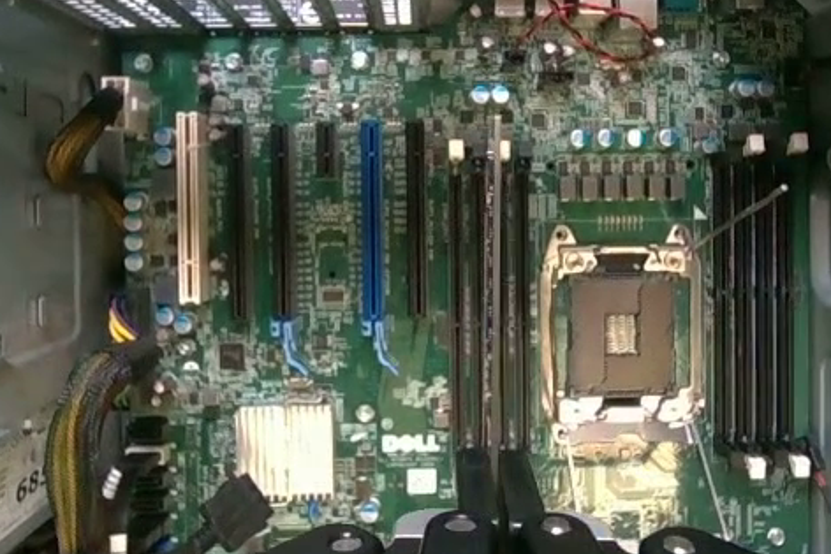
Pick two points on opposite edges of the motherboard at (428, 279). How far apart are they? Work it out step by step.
Actual span ≈ 32.2 cm
Opposite edges: (127, 285), (807, 273)
Span in pixels = √((807 − 127)² + (285 − 273)²) = 680 px
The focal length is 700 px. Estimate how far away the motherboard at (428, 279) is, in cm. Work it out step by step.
Distance = focal length × actual span / span in pixels = 700 × 32.2 / 680 = 33.1 cm
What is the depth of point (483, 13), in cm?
32.5
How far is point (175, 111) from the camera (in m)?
0.322
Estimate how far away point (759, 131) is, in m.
0.328
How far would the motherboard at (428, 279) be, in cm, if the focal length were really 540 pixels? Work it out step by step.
Distance = focal length × actual span / span in pixels = 540 × 32.2 / 680 = 25.6 cm
